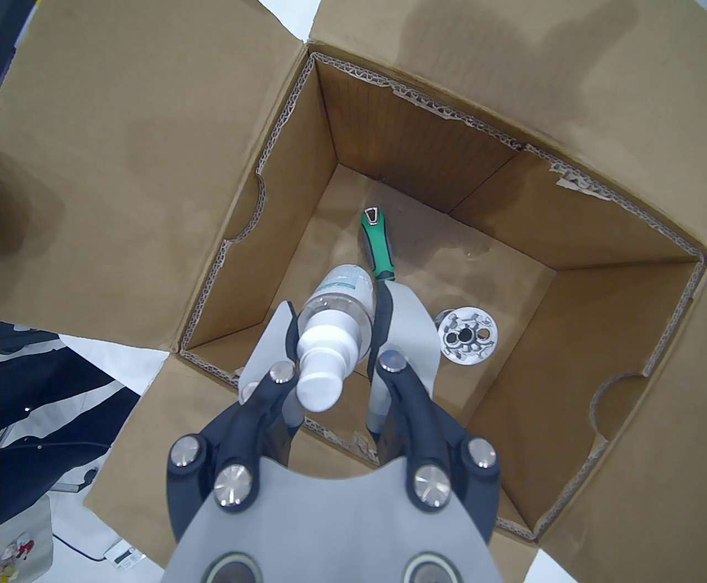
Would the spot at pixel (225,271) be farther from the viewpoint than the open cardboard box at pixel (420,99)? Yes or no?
yes
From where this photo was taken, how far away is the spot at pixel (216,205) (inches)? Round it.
7 in
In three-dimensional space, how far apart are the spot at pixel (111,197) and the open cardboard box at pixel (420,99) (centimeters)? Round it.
19 cm
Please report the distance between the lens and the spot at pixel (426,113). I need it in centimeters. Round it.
17 cm
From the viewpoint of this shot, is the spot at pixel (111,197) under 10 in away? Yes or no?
yes
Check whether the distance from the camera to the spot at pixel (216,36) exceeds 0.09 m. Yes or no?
yes
